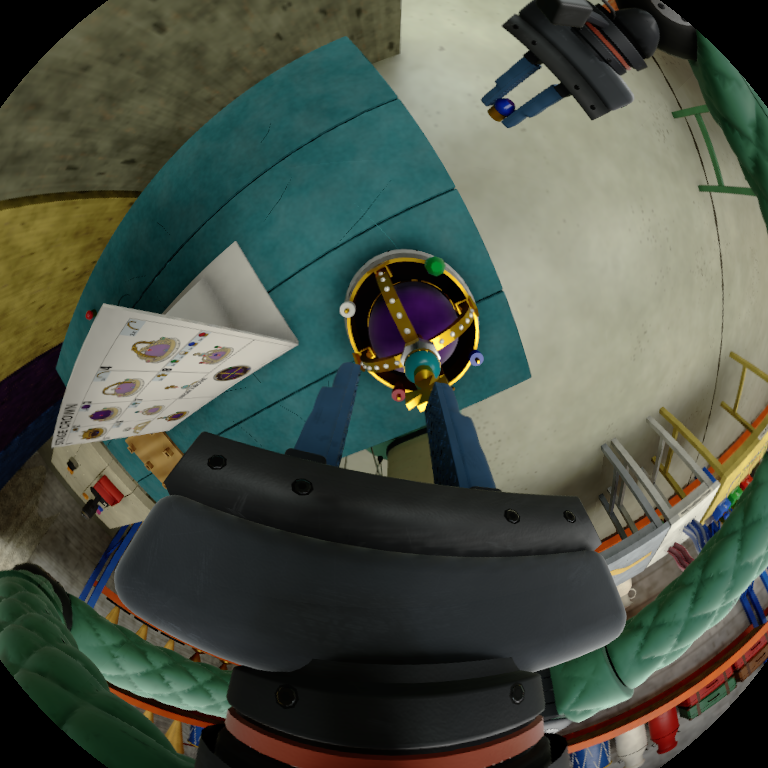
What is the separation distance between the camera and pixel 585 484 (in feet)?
5.68

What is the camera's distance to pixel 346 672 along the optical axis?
24 mm

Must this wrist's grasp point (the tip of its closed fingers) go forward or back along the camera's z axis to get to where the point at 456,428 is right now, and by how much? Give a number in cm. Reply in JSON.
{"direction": "back", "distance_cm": 4.0}

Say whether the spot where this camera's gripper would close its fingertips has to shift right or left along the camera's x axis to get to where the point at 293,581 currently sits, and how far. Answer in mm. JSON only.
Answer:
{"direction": "left", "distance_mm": 20}

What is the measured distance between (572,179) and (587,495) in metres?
2.23

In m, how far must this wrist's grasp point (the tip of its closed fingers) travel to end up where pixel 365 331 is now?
0.27

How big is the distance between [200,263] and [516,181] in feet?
3.99

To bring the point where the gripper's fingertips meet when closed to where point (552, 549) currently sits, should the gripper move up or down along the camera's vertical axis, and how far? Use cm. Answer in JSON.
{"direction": "down", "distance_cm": 3.7}

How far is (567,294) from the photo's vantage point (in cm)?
112.3

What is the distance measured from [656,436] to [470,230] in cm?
246.7

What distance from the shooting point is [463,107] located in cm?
75.9

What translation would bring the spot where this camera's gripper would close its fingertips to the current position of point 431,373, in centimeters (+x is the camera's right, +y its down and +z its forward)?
(3.5, -1.2, 8.6)

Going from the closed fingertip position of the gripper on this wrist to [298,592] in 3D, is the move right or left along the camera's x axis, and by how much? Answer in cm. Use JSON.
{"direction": "left", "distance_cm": 1.9}

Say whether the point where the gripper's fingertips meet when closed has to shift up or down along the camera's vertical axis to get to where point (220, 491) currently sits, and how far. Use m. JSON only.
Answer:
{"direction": "down", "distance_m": 0.019}

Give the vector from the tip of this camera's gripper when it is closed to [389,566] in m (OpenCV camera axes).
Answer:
(-0.004, 0.030, -0.108)

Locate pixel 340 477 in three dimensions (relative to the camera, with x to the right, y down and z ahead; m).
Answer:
(-0.010, 0.021, 0.062)

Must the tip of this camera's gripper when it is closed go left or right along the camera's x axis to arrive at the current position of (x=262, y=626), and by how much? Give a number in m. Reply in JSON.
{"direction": "left", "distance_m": 0.024}

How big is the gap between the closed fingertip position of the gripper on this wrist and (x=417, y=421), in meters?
0.35

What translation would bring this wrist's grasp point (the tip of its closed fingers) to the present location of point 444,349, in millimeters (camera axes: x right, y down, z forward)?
(69, -45, 192)

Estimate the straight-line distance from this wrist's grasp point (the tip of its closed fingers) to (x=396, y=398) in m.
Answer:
0.24
